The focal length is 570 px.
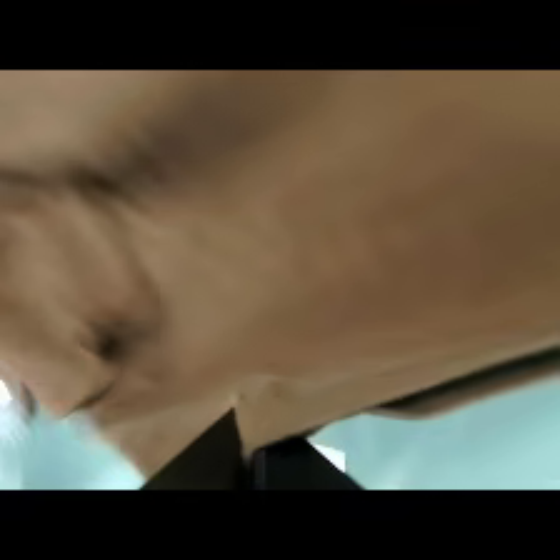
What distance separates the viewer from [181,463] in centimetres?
14.4

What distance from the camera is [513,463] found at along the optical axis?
0.285m

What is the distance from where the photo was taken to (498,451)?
28.9 centimetres

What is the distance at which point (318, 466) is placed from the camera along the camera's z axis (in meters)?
0.143
